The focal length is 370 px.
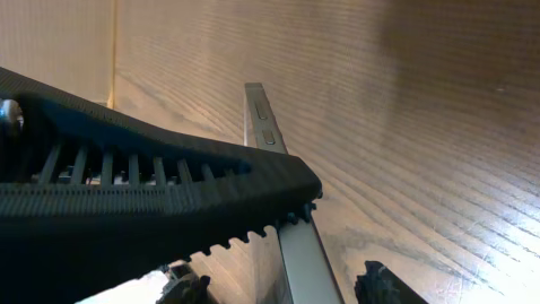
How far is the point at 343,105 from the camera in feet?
0.826

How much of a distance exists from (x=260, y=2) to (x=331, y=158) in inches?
6.03

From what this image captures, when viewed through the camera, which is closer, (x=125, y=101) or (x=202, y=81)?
(x=202, y=81)

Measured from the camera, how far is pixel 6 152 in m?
0.067

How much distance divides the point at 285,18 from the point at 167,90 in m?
0.251

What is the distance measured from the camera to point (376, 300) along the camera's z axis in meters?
0.076

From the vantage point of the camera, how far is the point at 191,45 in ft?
1.401

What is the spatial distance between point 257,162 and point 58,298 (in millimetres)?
45

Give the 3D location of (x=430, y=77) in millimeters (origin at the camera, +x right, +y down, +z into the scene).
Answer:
(88, -41, 201)

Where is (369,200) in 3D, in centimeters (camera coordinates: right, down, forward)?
(6.6, 3.2, 23.9)

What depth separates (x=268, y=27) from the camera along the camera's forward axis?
0.313 m

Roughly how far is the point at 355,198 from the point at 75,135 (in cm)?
20.3

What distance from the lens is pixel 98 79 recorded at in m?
0.680

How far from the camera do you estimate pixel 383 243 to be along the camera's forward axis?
233 millimetres

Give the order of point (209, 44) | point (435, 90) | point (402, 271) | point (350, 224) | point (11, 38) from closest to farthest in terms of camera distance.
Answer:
point (435, 90)
point (402, 271)
point (350, 224)
point (209, 44)
point (11, 38)

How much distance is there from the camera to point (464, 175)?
189 mm

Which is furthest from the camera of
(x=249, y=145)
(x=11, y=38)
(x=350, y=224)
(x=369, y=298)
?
(x=11, y=38)

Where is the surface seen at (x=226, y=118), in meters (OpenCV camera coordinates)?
(-0.044, -0.034, 0.378)

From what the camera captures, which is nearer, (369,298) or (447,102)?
(369,298)

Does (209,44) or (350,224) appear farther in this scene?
(209,44)

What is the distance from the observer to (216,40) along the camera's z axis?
382 millimetres

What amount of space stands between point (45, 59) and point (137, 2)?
0.198 metres

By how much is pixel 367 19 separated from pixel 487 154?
0.109 meters
